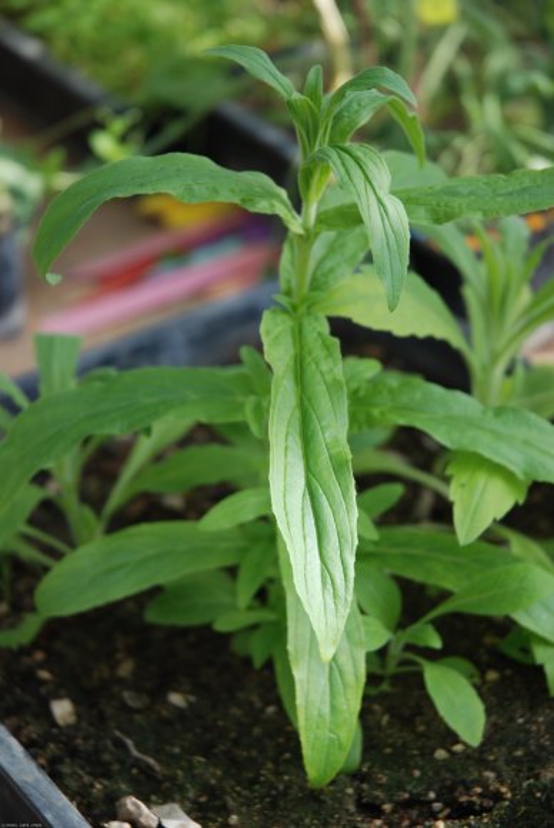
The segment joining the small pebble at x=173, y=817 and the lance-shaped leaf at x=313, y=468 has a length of 10 centimeters.
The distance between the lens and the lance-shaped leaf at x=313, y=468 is 48 centimeters.
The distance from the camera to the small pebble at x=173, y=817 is 52 centimeters.
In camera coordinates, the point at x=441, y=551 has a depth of 56 centimeters.
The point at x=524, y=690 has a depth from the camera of 57 centimeters.
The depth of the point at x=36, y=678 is 58 centimeters.
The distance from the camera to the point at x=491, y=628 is 60 centimeters.
